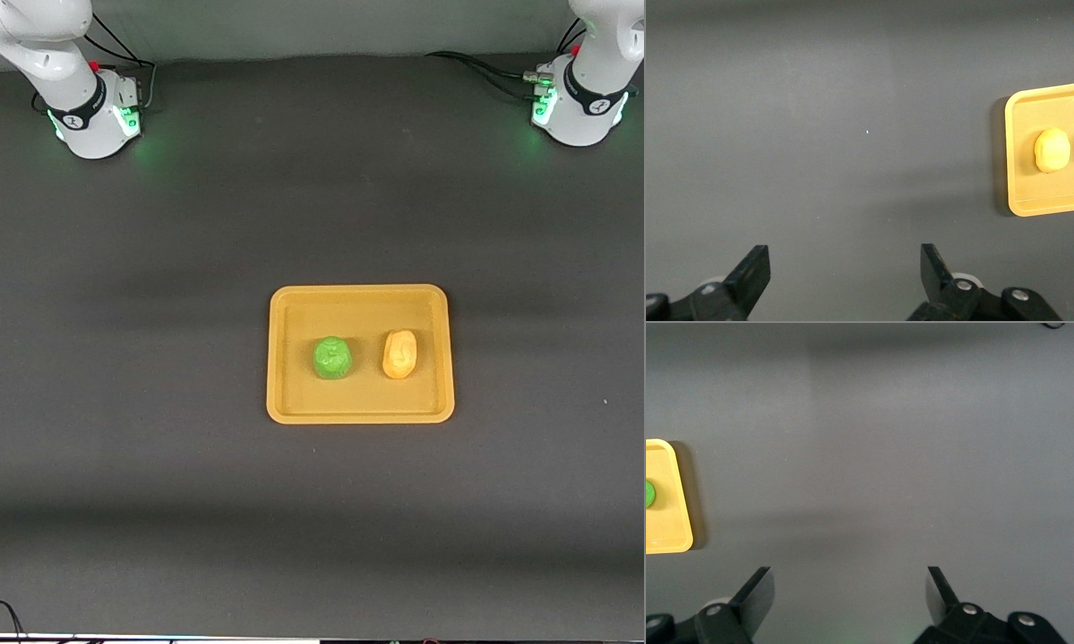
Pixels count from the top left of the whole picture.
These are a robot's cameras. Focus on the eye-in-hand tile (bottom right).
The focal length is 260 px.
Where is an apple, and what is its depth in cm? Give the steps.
Pixel: (649, 494)
Edges: (650, 483), (650, 505)
Span in pixels = 505 - 483 = 22 px
Real span: about 5.1 cm
Depth = focal length * real span / span in pixels = 260 * 5.1 / 22 = 60.3 cm
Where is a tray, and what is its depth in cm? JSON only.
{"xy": [673, 517], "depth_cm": 61.9}
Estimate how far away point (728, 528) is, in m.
0.620
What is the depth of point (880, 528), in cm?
60.3
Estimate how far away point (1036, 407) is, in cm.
53.8
